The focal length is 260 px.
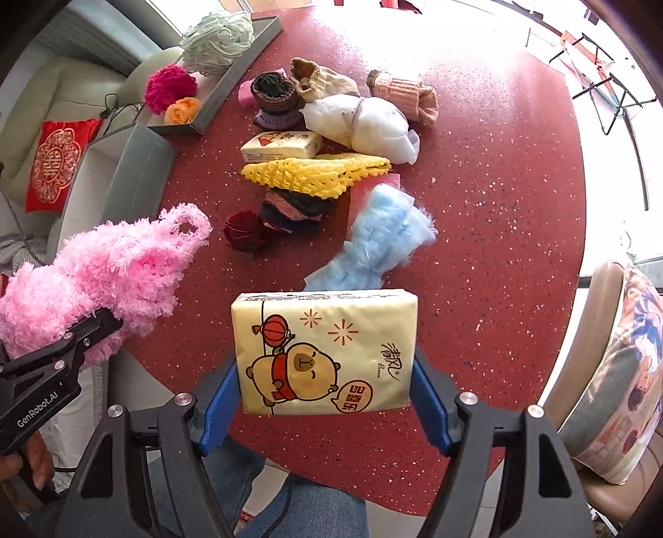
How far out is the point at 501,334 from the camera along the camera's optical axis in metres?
0.21

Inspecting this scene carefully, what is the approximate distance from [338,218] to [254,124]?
0.602 feet

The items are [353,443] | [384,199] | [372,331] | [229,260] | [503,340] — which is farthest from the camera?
[229,260]

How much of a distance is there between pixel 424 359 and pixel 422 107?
26.3 centimetres

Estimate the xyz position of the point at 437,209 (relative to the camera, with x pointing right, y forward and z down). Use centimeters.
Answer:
(11.2, 23.1, -7.3)

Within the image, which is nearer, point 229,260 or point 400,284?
point 400,284

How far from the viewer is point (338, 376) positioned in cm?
9.6

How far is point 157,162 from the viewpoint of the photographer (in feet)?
0.88

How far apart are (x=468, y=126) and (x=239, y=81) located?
344 millimetres

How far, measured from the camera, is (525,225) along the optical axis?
0.21 m

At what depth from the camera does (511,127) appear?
8.30 inches

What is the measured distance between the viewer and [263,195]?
0.27 meters

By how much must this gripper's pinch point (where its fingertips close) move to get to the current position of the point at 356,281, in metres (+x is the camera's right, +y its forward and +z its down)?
(0.023, 0.069, -0.037)

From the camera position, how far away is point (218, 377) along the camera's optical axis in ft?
0.28

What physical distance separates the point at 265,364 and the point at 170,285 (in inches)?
3.78

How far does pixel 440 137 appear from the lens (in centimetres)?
23.2

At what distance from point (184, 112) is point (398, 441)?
516 mm

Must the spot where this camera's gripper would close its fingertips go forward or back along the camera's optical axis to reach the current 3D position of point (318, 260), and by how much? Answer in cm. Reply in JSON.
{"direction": "forward", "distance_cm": 12.4}

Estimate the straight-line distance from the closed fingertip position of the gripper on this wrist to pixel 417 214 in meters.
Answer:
0.12

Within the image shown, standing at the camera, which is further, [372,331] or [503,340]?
[503,340]

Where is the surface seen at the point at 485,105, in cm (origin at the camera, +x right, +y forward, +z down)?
(20.6, 21.9, -22.7)

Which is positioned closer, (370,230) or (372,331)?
(372,331)

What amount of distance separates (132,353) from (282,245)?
305mm

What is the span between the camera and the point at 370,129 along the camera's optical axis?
200mm

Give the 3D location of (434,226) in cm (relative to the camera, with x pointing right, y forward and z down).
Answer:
(10.7, 23.1, -5.5)

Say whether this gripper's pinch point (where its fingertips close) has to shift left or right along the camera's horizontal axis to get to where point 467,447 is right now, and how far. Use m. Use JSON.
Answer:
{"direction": "right", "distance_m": 0.038}

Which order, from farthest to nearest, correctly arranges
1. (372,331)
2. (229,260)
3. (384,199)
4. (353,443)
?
(229,260) → (353,443) → (384,199) → (372,331)
